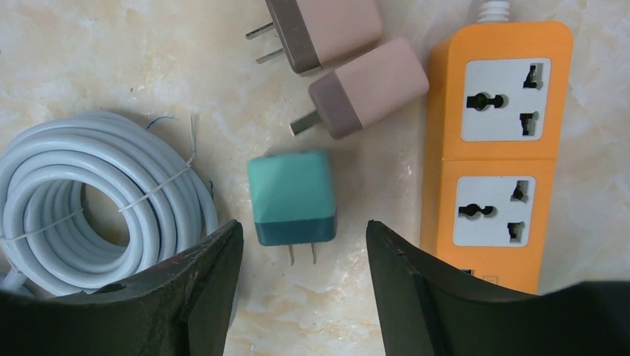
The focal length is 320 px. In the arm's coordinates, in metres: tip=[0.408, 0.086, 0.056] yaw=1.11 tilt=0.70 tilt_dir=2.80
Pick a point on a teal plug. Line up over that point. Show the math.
Teal plug: pixel (294, 207)
Spot straight below the gripper: (308, 219)
Gap right in the image ~ -0.006 m
Gap up in the image ~ 0.006 m
Image right, in the arm's axes = (cos(yaw), sin(yaw)) = (cos(1.11), sin(1.11)) = (0.445, 0.896)
Image up, in the arm's axes = (-sin(yaw), cos(yaw)) = (-0.896, 0.445)
Move = gap right * image right + gap up * image up = -0.006 * (0.445, 0.896) + 0.006 * (-0.896, 0.445) = (-0.008, -0.003) m
Target = tip + move = (0.408, 0.086) + (-0.008, -0.003) = (0.400, 0.083) m
Distance to move = sqrt((-0.008)**2 + (-0.003)**2) = 0.009 m
Already lined up (within 0.02 m)? 0.009 < 0.02, so yes
